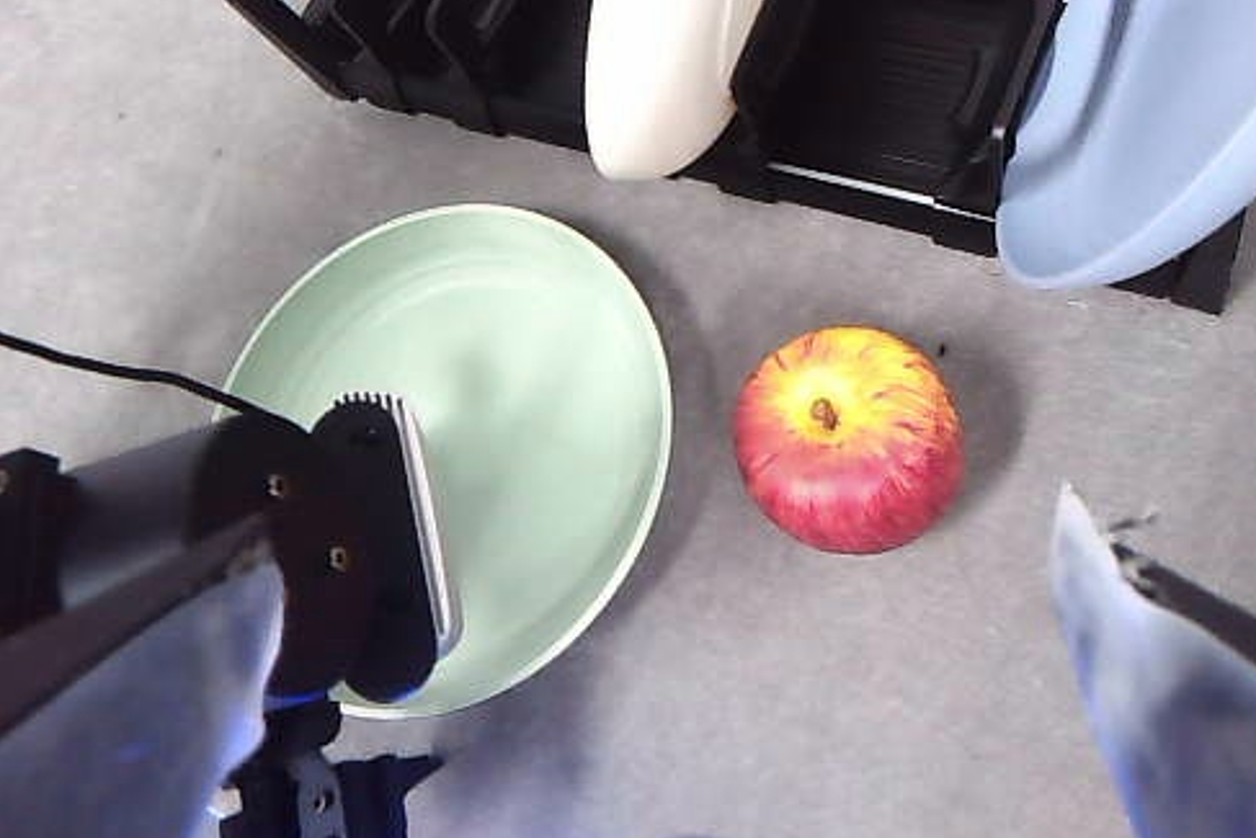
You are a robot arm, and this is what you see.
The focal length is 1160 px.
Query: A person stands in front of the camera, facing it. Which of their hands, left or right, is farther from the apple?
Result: Right
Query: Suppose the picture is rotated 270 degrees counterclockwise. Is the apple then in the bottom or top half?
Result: Bottom
